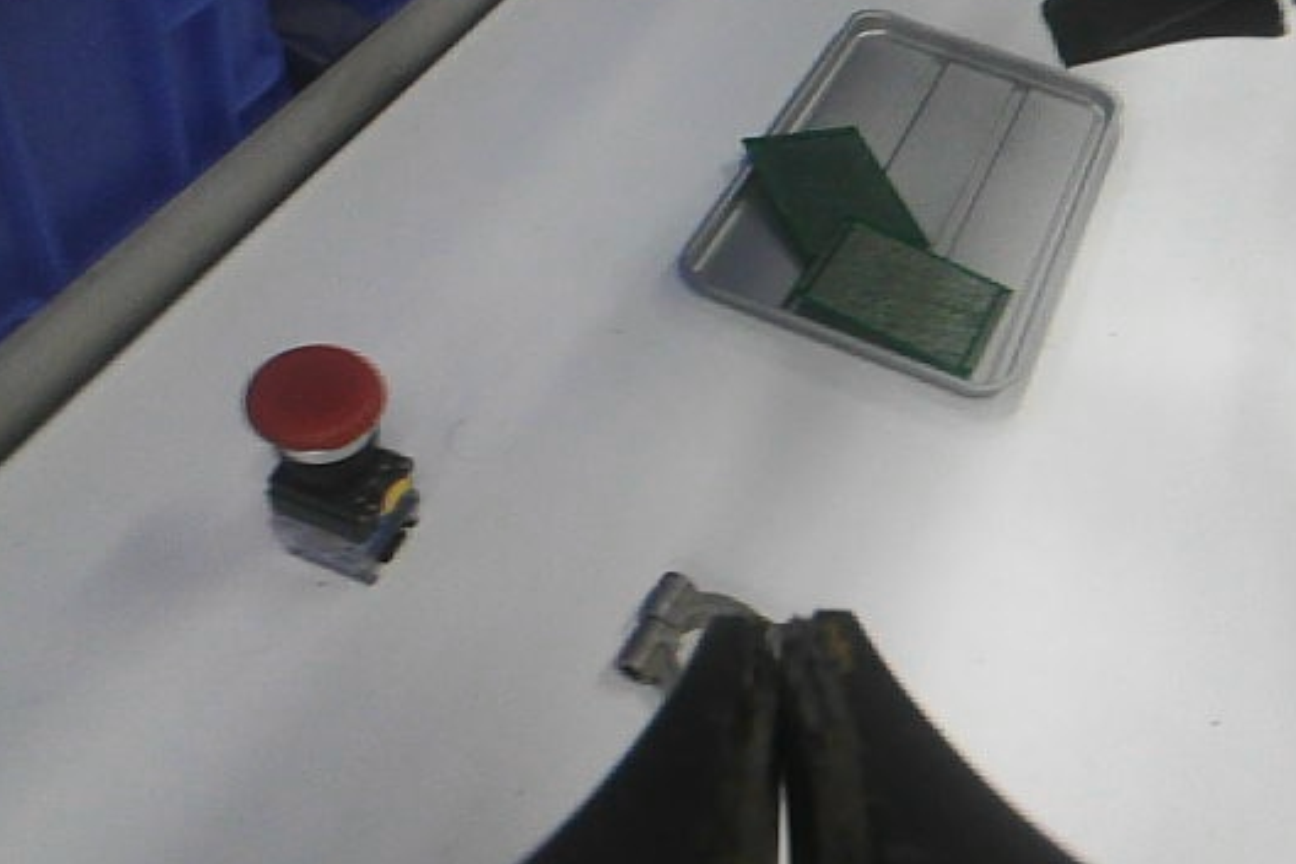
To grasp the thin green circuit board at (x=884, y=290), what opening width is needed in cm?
roughly 7.8 centimetres
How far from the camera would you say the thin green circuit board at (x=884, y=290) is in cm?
roughly 51.2 centimetres
